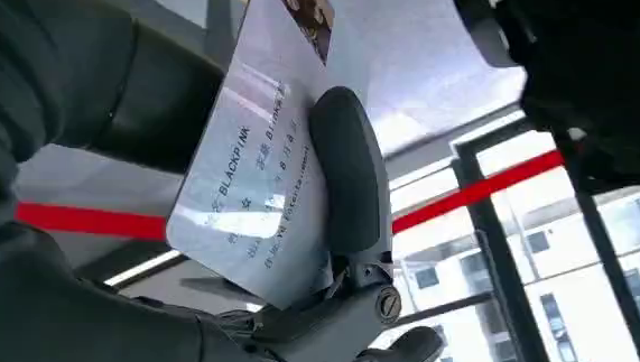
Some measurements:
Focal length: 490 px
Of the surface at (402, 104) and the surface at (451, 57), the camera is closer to the surface at (451, 57).
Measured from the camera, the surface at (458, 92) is 2.85 m away.
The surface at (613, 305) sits 3.05 m from the camera.
